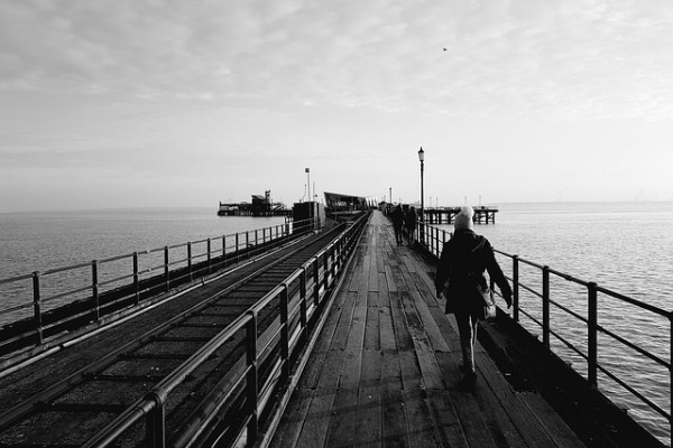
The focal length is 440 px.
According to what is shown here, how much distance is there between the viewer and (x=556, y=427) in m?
3.89

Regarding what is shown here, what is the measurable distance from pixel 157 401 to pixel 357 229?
21.6 meters

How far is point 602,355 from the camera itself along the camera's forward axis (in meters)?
13.0

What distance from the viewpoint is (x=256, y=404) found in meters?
3.60

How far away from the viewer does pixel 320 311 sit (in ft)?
26.3

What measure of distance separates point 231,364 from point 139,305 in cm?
480

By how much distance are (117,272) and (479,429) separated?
3522 centimetres

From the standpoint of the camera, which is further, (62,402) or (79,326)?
(79,326)

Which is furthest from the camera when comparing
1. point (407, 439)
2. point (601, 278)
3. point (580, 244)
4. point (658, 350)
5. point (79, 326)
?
point (580, 244)

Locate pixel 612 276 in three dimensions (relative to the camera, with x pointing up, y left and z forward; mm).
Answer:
(-3092, -16389, 25797)

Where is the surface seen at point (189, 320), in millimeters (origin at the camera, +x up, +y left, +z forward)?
(-1806, 2746, 8102)

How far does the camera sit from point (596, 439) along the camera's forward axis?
3.68m

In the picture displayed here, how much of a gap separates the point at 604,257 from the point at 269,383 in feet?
123

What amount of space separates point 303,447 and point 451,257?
96.1 inches

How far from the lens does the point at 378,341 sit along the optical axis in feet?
21.2

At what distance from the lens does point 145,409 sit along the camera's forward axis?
1.88 meters

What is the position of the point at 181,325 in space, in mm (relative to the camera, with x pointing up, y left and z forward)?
(-1808, 2766, 7750)

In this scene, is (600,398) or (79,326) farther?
(79,326)

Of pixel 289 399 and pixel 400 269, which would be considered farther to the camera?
pixel 400 269

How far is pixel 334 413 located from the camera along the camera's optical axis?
419 cm

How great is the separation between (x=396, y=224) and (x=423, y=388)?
18065 mm

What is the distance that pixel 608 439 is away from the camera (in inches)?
145

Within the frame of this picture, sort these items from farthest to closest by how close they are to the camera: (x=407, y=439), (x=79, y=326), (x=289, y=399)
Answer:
(x=79, y=326), (x=289, y=399), (x=407, y=439)
